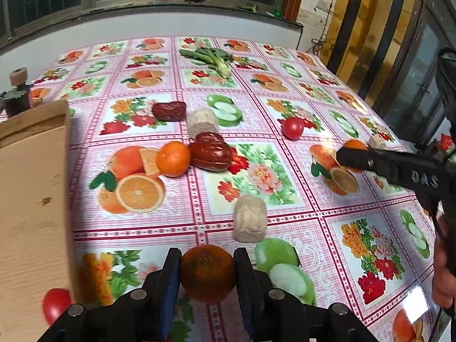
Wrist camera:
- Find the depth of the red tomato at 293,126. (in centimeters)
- It's 25.4 cm away.
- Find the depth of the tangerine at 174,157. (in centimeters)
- It's 18.9 cm away.
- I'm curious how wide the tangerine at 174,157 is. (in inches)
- I'd put it at 1.3 in.
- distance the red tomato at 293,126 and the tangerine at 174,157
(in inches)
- Somewhere around 6.6 in.
